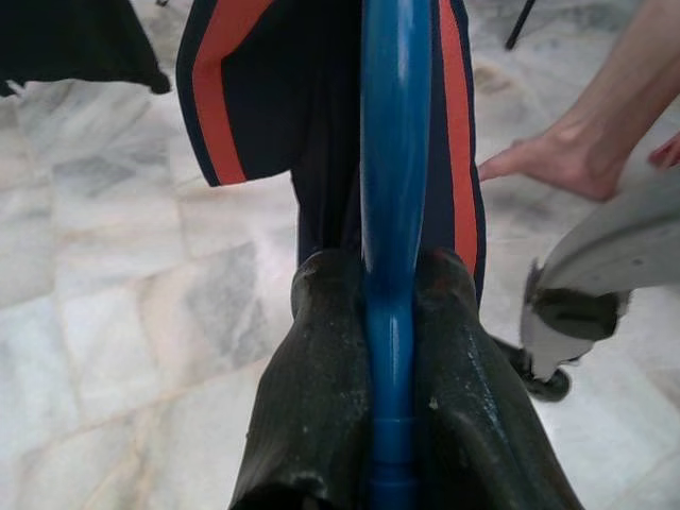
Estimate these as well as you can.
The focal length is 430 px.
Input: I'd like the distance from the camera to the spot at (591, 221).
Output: 39.0 centimetres
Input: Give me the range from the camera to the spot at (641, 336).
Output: 83.0 centimetres
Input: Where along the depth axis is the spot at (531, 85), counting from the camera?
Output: 111.9 centimetres
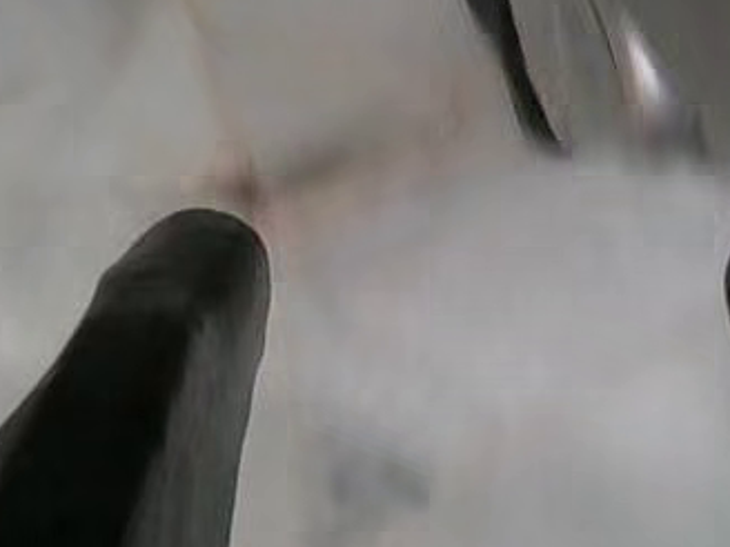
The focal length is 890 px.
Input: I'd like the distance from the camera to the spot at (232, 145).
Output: 60.9 centimetres
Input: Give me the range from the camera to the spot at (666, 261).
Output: 59.4 centimetres
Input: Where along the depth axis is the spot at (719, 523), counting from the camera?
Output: 65.0 centimetres
